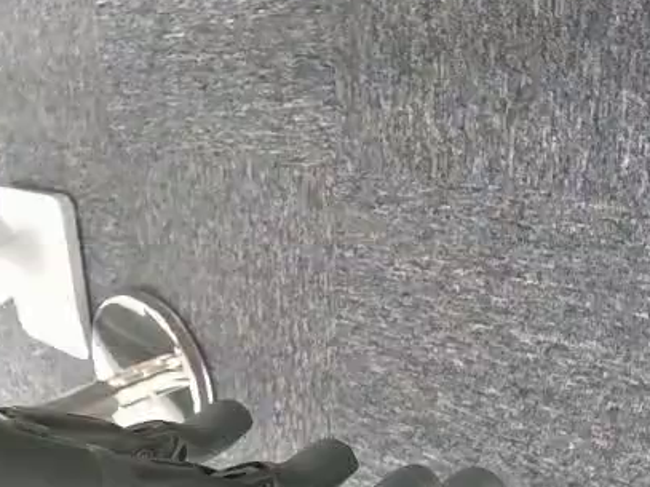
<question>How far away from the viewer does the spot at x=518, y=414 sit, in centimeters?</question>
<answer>Around 59.7 centimeters.</answer>
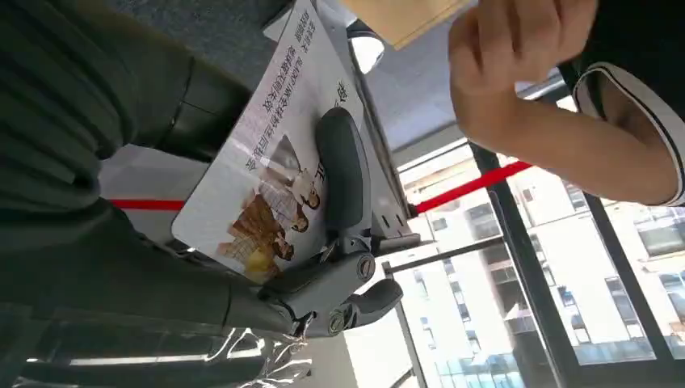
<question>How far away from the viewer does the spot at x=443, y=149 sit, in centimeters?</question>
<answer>Around 338.3 centimeters.</answer>
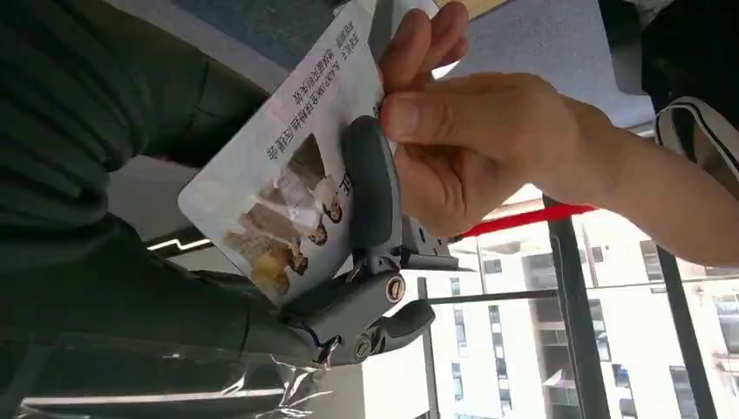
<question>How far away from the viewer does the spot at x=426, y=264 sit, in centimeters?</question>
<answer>Around 109.7 centimeters.</answer>
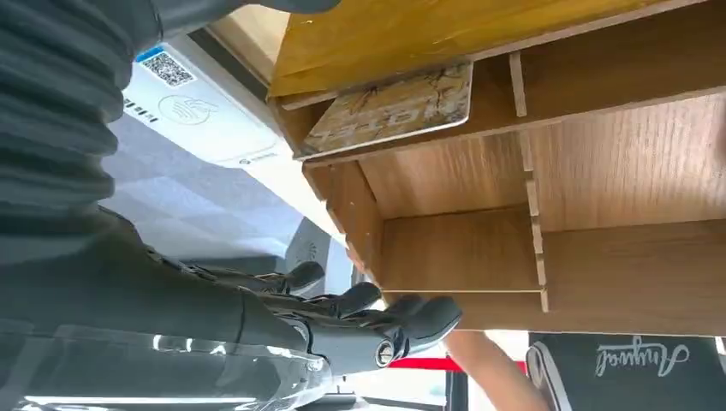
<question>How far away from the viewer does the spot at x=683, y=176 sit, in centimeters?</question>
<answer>Around 18.2 centimeters.</answer>
